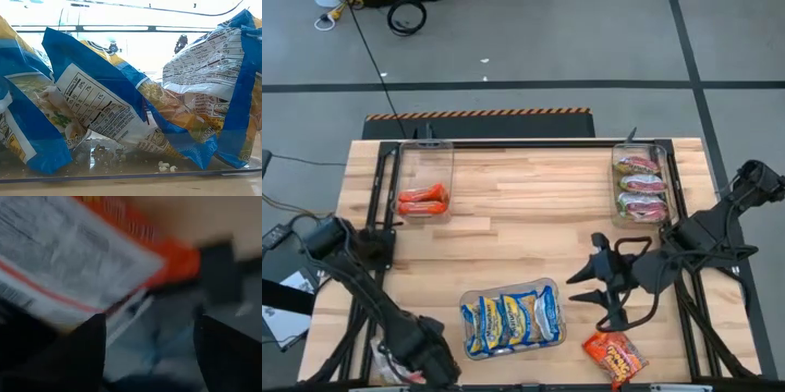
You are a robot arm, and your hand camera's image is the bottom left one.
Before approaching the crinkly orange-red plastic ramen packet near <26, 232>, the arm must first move 6.5 centimeters left and 3.4 centimeters up.
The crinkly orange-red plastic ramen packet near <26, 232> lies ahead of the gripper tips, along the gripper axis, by 3.9 centimeters.
